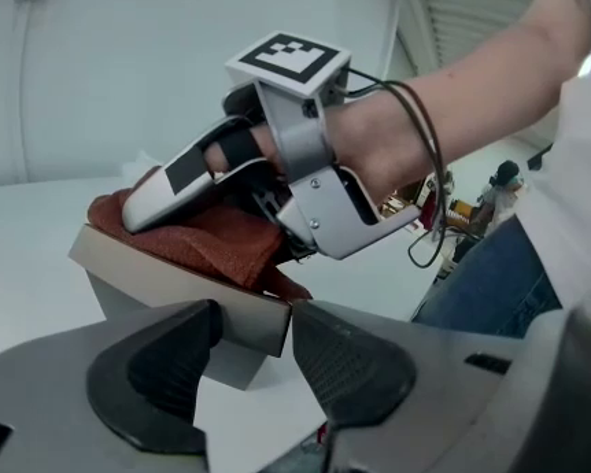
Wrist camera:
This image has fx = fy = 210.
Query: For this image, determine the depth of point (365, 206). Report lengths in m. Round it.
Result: Estimated at 0.12 m.
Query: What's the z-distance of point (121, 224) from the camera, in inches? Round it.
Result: Around 4 in.
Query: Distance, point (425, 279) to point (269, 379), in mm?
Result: That's roughly 375 mm.
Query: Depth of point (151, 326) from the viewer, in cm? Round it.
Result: Around 6 cm.
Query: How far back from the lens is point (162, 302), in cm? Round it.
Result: It's 11 cm away.
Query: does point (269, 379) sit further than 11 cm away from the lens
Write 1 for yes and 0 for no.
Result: 1
